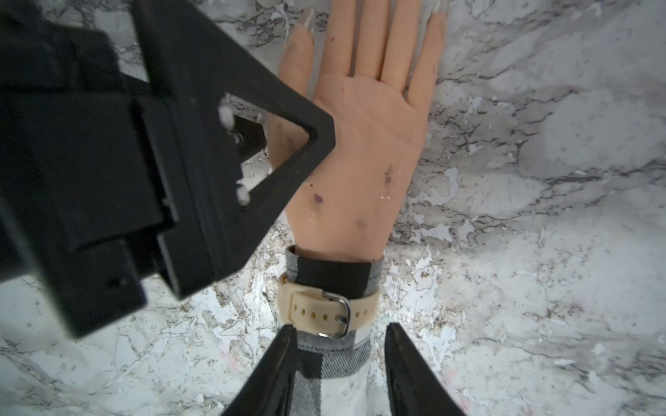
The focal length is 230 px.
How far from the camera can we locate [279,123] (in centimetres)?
11.4

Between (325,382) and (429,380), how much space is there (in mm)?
68

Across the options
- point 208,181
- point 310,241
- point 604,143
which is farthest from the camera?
point 604,143

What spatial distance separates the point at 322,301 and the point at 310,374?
3.5 centimetres

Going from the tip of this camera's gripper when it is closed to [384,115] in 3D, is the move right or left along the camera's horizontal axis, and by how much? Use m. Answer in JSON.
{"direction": "right", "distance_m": 0.025}

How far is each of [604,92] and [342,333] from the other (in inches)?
7.82

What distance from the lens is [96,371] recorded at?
0.677 feet

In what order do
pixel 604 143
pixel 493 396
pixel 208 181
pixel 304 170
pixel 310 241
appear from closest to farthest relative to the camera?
pixel 208 181 < pixel 304 170 < pixel 310 241 < pixel 604 143 < pixel 493 396

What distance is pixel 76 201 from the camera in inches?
1.70

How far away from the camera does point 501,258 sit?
0.502ft

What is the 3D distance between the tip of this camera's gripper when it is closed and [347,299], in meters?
0.021

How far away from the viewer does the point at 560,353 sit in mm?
153

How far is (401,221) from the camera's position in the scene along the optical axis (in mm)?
159

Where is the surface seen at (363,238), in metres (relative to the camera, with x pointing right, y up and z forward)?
(0.015, -0.015, 0.119)

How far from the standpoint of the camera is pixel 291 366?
0.285 feet

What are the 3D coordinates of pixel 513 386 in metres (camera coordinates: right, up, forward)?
(0.123, -0.115, 0.159)

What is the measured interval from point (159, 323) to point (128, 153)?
0.203m

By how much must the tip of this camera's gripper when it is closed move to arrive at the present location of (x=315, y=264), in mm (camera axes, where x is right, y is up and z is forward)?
(-10, 24, 21)

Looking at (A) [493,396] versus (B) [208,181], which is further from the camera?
(A) [493,396]

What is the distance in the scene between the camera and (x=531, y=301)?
0.501 ft

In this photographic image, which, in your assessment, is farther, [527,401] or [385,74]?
[527,401]

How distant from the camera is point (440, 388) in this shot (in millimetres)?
64

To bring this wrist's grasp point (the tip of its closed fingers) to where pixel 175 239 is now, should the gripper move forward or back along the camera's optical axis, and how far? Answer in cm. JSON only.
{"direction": "back", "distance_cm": 4.1}

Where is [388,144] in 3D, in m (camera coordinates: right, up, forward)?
(0.028, 0.030, 0.120)

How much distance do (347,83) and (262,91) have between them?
0.203 feet

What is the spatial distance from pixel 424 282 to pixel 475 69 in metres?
0.132

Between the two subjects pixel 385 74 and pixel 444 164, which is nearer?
pixel 385 74
